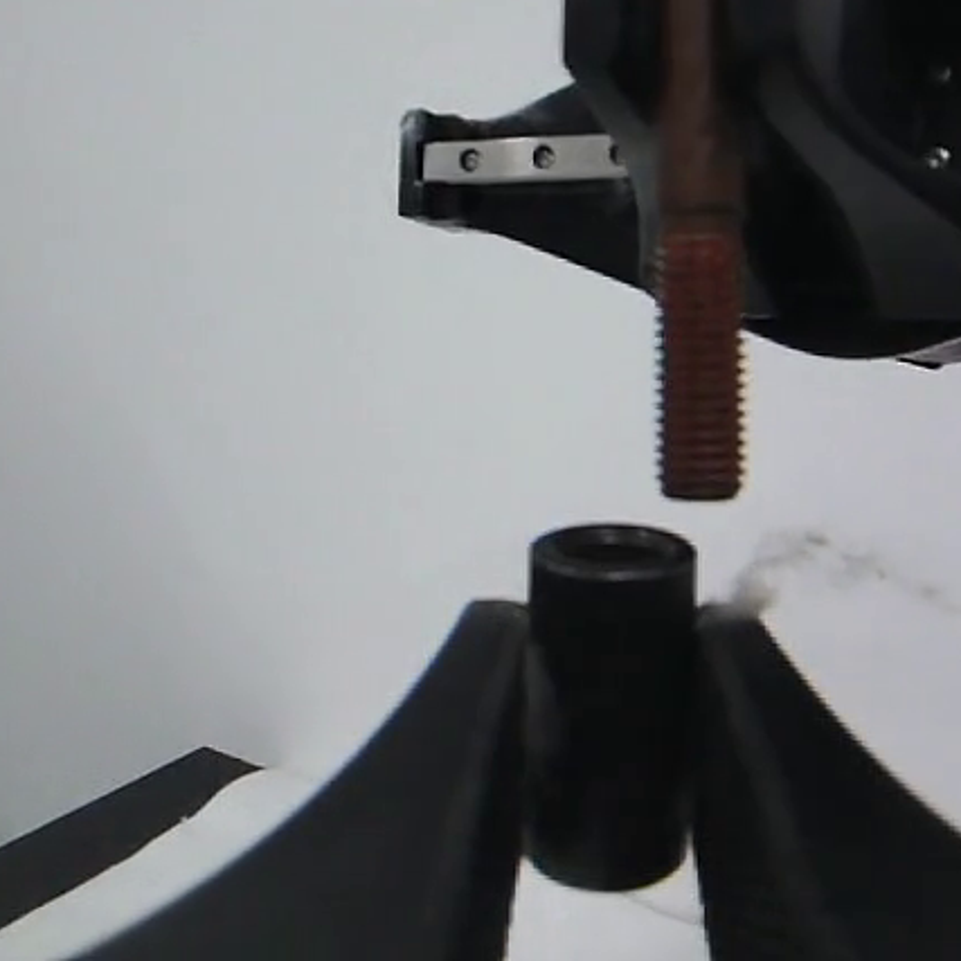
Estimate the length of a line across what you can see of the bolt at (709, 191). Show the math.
Real size ≈ 1.0 cm
Edge pixels: (656, 191), (743, 191)
Size in the image = 743 − 656 = 87 px
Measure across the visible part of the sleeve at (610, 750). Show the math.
Real size ≈ 3.6 cm
Edge pixels: (608, 892), (615, 525)
Size in the image = √((615 − 608)² + (892 − 525)²) = 367 px
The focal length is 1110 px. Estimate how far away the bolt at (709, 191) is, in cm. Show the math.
Distance = focal length × real size ÷ size in the image = 1110 × 1.0 ÷ 87 = 12.8 cm
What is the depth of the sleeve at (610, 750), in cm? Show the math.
Distance = focal length × real size ÷ size in the image = 1110 × 3.6 ÷ 367 = 10.9 cm
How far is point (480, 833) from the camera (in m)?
0.085
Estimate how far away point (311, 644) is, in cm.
78.8
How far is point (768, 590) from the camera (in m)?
0.654
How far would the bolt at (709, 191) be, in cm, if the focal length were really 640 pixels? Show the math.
Distance = focal length × real size ÷ size in the image = 640 × 1.0 ÷ 87 = 7.4 cm
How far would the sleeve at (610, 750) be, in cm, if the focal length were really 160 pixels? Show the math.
Distance = focal length × real size ÷ size in the image = 160 × 3.6 ÷ 367 = 1.6 cm
